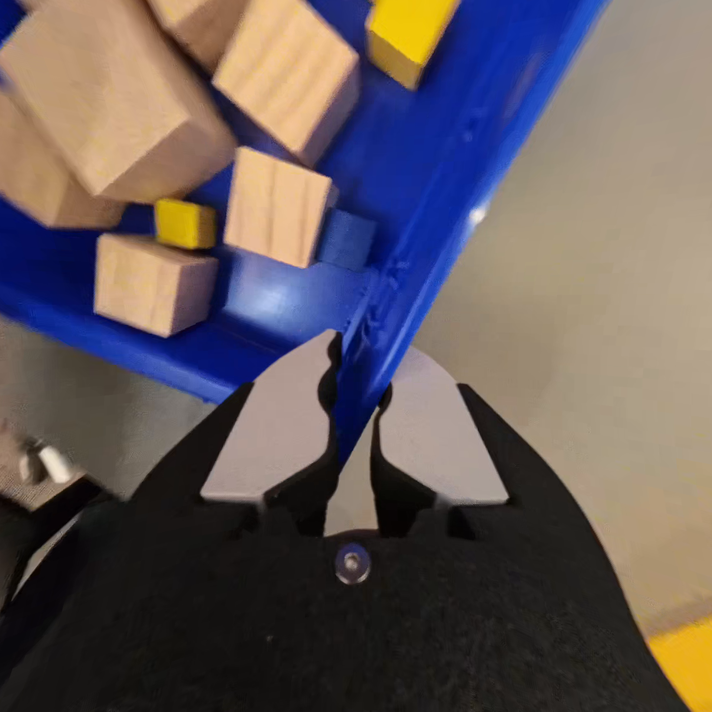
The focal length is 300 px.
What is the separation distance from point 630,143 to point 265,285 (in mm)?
203

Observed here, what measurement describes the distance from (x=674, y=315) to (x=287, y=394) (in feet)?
0.752

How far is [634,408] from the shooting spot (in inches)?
7.87

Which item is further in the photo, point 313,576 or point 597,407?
point 597,407

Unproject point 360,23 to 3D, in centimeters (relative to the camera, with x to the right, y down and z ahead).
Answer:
(0.2, -14.9, 13.4)

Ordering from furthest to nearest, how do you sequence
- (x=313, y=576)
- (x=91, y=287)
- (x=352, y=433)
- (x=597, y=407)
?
(x=597, y=407) → (x=91, y=287) → (x=352, y=433) → (x=313, y=576)

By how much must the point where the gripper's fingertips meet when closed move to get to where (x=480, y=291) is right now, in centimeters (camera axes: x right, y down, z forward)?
(7.5, -2.9, 3.5)

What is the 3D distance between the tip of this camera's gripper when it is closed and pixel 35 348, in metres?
0.233

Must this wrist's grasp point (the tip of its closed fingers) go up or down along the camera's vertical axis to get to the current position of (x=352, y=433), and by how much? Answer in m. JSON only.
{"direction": "down", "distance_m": 0.037}

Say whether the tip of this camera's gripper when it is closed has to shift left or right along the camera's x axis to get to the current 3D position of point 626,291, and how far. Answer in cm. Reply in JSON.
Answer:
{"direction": "right", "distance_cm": 15.8}

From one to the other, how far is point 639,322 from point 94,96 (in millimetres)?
289

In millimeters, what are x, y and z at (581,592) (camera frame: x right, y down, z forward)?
(37, 39, 50)

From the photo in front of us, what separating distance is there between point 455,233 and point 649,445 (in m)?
0.242

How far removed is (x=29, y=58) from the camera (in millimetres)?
112

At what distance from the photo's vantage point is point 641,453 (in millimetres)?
213

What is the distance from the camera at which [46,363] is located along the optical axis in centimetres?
21.3

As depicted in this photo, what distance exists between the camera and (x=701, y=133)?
144 mm

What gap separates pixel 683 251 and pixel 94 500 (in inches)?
26.58

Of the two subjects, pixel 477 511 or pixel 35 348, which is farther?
pixel 35 348

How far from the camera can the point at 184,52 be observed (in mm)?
137

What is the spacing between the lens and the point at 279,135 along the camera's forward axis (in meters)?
0.121

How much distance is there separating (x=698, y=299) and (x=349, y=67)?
22.2cm

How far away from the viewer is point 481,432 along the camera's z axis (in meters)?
0.078

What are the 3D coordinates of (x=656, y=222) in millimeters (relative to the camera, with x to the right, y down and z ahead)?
(160, -71, 159)

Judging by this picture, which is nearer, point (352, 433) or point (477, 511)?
point (477, 511)

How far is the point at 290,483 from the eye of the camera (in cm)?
6.5

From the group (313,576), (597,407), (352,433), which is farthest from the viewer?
(597,407)
